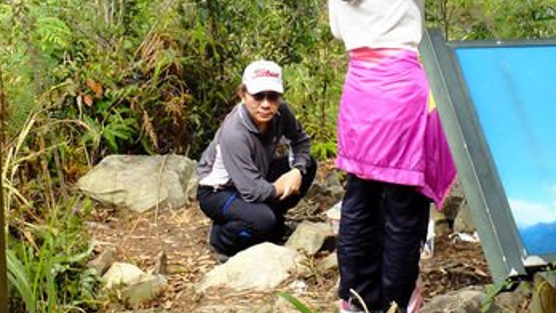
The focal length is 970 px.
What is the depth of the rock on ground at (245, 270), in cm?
365.0
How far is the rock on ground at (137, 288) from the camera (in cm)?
349.2
